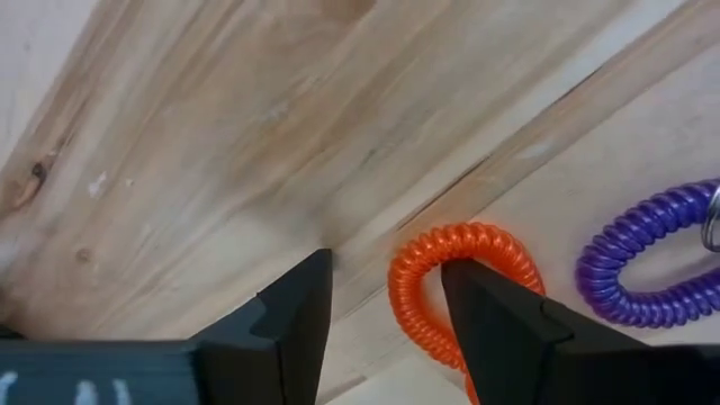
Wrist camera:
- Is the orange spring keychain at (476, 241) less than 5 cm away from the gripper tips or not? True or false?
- True.
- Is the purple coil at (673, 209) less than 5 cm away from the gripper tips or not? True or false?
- False.
